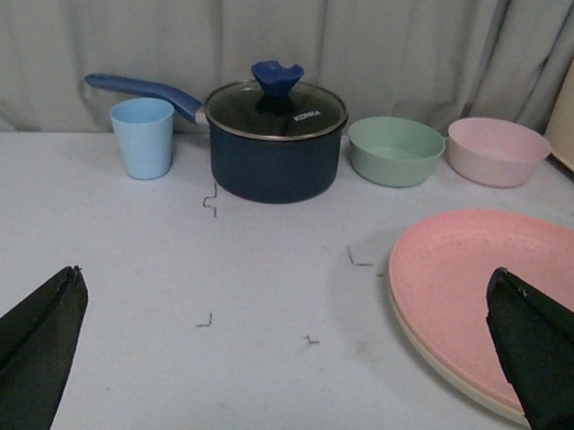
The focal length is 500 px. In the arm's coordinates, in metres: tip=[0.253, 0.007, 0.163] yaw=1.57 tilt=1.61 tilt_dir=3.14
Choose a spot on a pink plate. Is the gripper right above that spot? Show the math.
Pink plate: pixel (447, 256)
Spot straight below the gripper: below the picture
Gap right in the picture ≈ 0.209 m
Gap up in the picture ≈ 0.305 m
Picture right, in the arm's axes = (cos(yaw), sin(yaw)) = (cos(1.57), sin(1.57)) = (0.001, 1.000)
Picture up, in the arm's axes = (-sin(yaw), cos(yaw)) = (-1.000, 0.001)
Move = gap right · picture right + gap up · picture up = 0.209 · (0.001, 1.000) + 0.305 · (-1.000, 0.001) = (-0.305, 0.209) m
Target = tip + move = (0.253, 0.007) + (-0.305, 0.209) = (-0.052, 0.216) m
Length of the move = √((-0.305)² + 0.209²) = 0.370 m
Lined up (within 0.02 m)? 0.370 ≥ 0.02, so no
